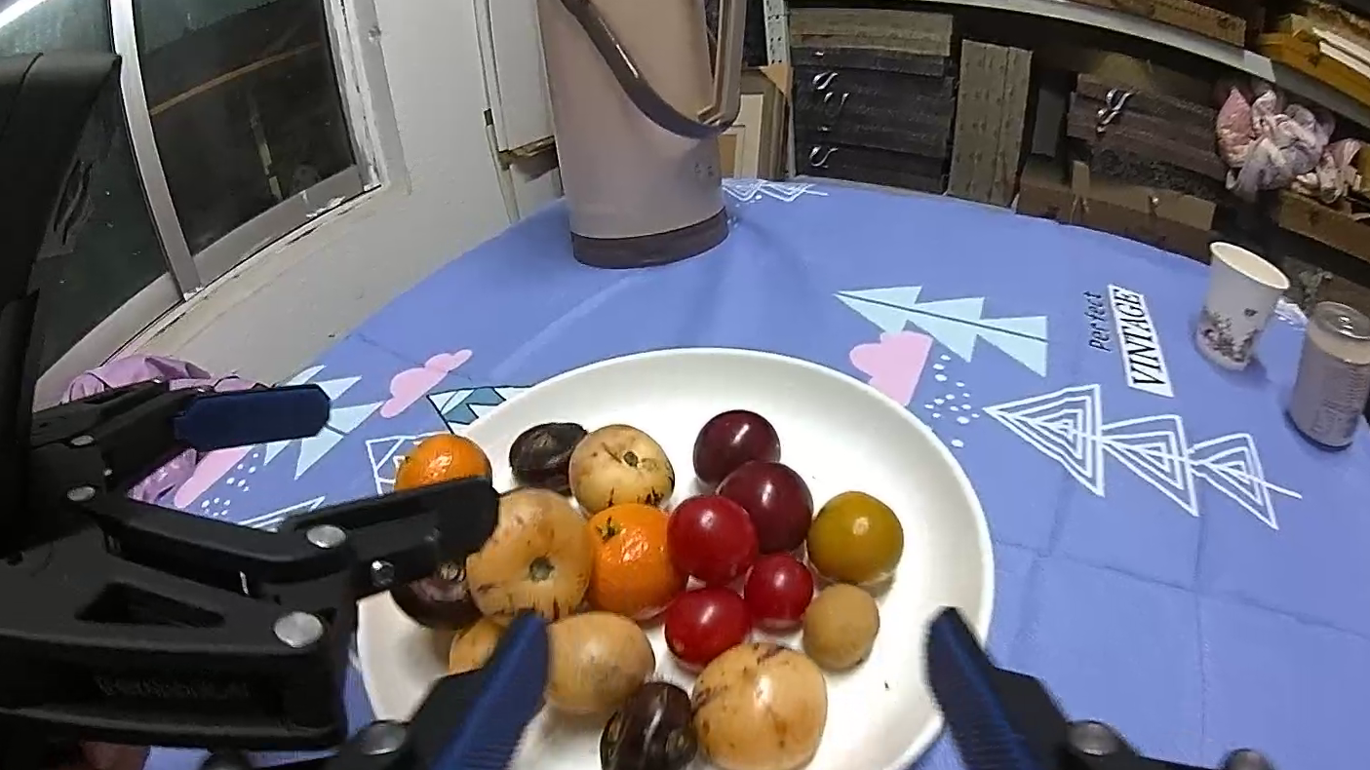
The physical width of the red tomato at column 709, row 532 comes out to 0.032 m.
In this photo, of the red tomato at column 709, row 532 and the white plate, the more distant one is the white plate.
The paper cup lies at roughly 0.341 m from the camera.
